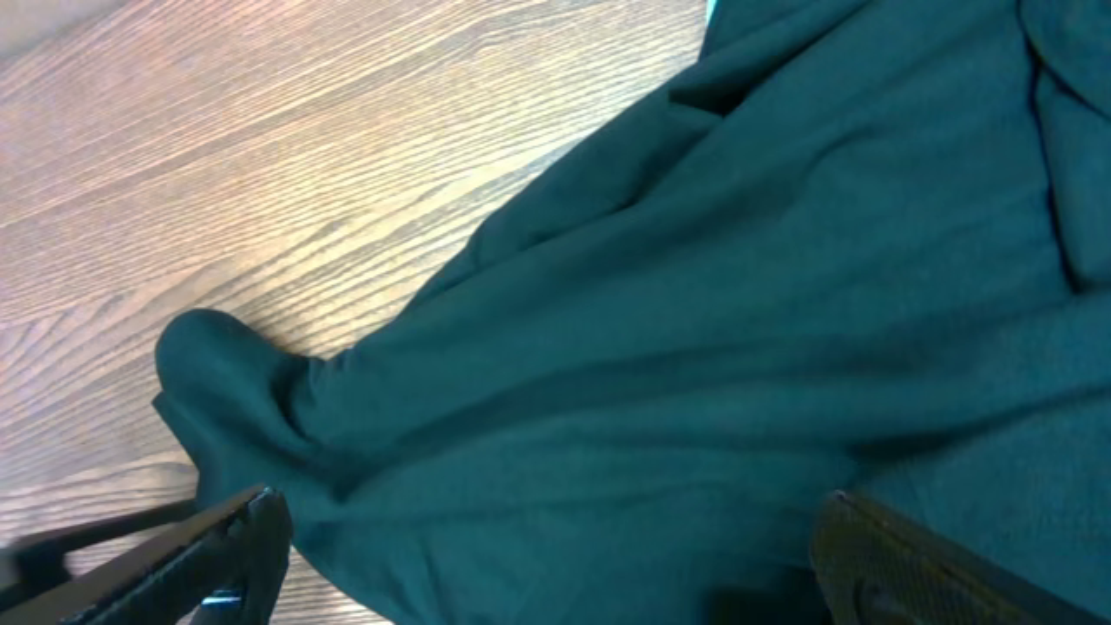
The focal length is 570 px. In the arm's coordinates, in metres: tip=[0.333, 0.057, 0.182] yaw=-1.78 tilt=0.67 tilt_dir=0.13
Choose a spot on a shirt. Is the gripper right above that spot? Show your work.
Shirt: at (695, 349)
Where the gripper would land: (647, 456)
Gap right in the image ≈ 0.023 m
Gap up in the image ≈ 0.049 m
Image right, in the arm's axes = (cos(yaw), sin(yaw)) = (cos(-1.78), sin(-1.78)) = (-0.208, -0.978)
Image up, in the arm's axes = (-sin(yaw), cos(yaw)) = (0.978, -0.208)
Move = gap right × image right + gap up × image up = 0.023 × (-0.208, -0.978) + 0.049 × (0.978, -0.208) = (0.043, -0.033) m
Goal = tip + move = (0.333, 0.057) + (0.043, -0.033) = (0.376, 0.024) m
Distance to move = √(0.043² + (-0.033)²) = 0.054 m
Lined up (within 0.02 m)? 0.054 ≥ 0.02, so no
